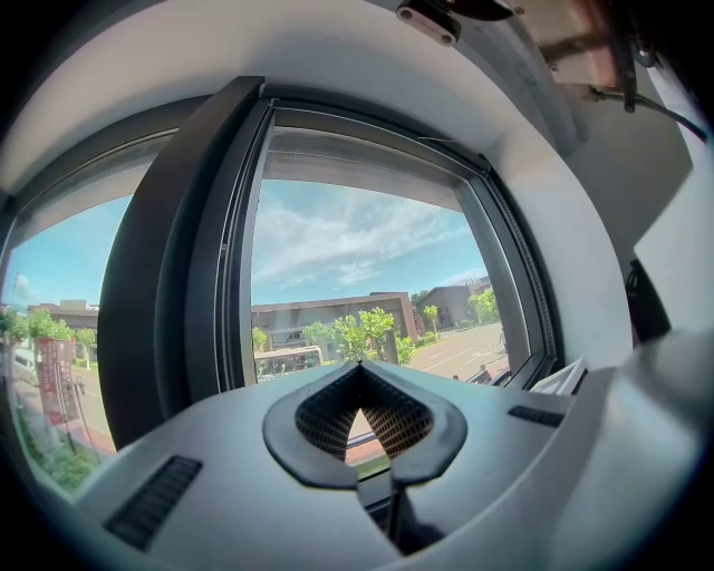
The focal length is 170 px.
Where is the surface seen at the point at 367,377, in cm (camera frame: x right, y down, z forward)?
(0.6, 5.9, 9.2)

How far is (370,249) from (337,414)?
1.436 ft

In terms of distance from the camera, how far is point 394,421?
71mm

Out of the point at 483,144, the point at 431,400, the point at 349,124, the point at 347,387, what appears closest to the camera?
the point at 431,400

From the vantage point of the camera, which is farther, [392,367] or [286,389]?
[392,367]

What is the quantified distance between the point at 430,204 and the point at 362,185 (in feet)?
0.909

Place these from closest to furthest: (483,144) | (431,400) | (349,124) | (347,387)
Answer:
(431,400) < (347,387) < (349,124) < (483,144)

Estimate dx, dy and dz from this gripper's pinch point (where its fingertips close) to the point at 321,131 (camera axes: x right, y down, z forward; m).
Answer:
(-0.105, -0.451, 0.251)

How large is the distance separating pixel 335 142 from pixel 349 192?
156 millimetres

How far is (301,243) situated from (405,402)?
0.409 meters

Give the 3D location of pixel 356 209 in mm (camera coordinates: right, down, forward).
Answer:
(-4, -211, 485)

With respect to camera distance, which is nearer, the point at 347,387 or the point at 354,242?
the point at 347,387

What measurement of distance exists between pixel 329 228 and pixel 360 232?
9.3 centimetres

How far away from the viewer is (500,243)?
497mm

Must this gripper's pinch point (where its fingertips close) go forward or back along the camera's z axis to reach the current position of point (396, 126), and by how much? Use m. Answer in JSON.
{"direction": "forward", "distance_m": 0.241}

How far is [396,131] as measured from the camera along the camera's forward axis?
35.4cm

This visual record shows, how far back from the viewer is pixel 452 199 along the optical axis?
0.638 m

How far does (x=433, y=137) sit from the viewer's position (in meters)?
0.399

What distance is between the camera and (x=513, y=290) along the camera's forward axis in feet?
1.550

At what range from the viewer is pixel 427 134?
389 millimetres

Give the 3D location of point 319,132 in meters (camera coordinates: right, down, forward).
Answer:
(-0.103, -0.397, 0.363)

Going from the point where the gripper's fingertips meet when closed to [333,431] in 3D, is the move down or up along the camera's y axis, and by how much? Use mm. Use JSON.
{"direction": "down", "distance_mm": 32}

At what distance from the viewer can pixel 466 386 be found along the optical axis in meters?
0.064

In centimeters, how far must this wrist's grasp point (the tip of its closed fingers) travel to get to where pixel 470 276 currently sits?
64.9

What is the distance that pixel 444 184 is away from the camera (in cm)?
62.2

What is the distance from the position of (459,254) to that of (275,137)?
0.710 meters

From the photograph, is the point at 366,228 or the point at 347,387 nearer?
the point at 347,387
